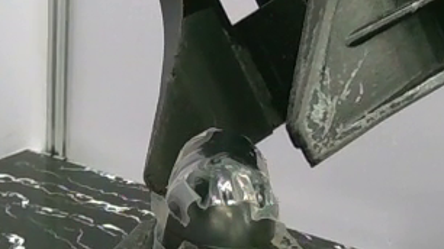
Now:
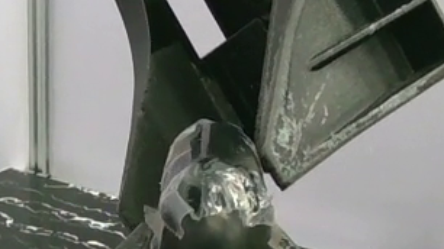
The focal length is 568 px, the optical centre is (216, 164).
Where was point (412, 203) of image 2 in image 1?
[434, 196]
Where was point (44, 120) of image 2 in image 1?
[62, 103]
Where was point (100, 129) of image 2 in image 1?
[118, 113]
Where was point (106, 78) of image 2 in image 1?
[126, 61]
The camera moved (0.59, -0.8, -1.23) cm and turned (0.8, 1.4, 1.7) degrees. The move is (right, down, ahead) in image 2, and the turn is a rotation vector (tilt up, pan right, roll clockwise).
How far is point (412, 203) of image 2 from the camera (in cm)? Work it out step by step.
In image 1: (434, 196)
Lens distortion: small
Corrected for the turn = (434, 196) rotated by (-0.8, -1.4, -1.7) degrees = (419, 197)
Shift in x = 419 - 412 = 7 px, too small to triangulate
Depth by eye ~ 82.8 cm
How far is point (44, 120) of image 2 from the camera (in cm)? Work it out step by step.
In image 1: (62, 103)
Lens distortion: small
Corrected for the turn = (62, 103) rotated by (-0.8, -1.4, -1.7) degrees = (46, 115)
Shift in y = 115 - 120 = -5 px, too small to triangulate
Depth by eye ~ 102.4 cm
